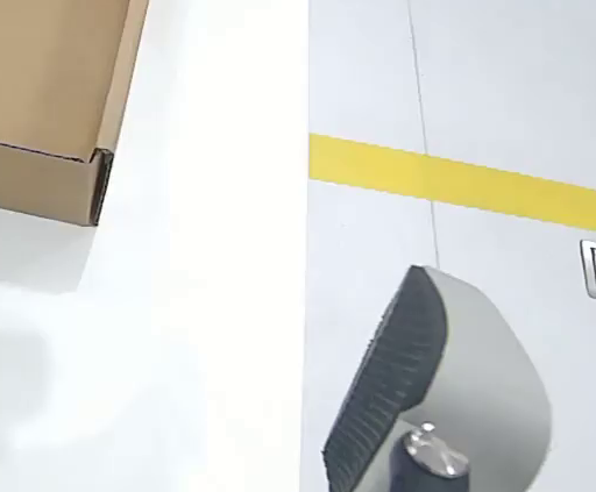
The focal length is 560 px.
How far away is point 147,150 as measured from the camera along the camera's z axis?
0.892 ft

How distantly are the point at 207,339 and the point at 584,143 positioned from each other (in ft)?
3.932

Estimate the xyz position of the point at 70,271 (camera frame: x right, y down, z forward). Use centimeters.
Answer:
(-10.0, 1.4, 23.8)

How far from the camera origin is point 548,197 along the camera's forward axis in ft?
3.927

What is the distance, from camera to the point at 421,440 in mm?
83

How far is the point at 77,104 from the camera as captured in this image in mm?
264

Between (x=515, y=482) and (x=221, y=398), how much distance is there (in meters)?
0.176

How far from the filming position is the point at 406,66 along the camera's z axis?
1.172m

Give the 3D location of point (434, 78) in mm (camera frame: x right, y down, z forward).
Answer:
(257, -314, 1185)

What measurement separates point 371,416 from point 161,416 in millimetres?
161

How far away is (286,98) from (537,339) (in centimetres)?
92.0

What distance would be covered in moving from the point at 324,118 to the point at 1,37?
2.763ft

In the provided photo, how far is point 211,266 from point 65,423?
0.096 metres

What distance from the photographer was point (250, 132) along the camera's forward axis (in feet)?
0.976

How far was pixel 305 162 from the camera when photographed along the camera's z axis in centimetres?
30.3

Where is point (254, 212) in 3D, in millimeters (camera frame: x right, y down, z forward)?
(-22, -13, 283)

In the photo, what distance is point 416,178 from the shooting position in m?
1.102

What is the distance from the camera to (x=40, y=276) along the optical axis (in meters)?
0.232
